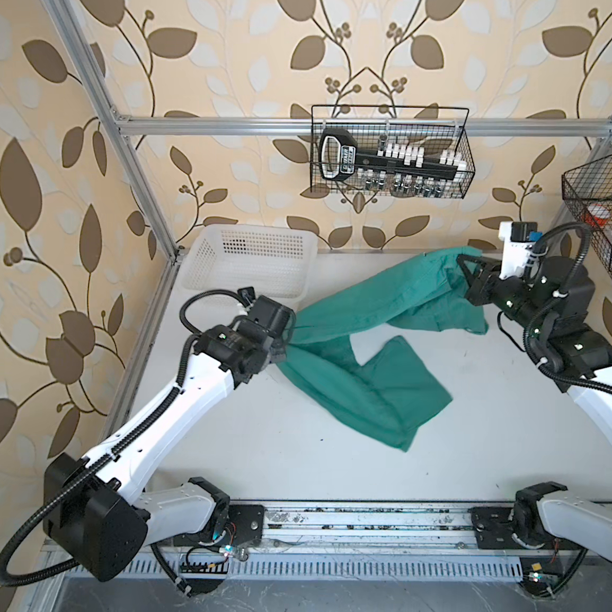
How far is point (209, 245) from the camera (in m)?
1.162
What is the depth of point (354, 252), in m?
1.260
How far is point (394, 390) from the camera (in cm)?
93.4
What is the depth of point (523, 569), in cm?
71.7
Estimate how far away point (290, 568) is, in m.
0.719
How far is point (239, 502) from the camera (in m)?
0.790
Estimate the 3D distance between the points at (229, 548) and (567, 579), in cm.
61.3
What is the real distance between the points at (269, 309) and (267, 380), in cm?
40.4
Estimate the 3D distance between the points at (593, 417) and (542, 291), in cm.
17.0
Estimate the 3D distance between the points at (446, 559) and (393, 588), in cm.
11.1
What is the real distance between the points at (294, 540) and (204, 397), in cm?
44.0
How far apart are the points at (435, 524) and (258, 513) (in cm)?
35.0
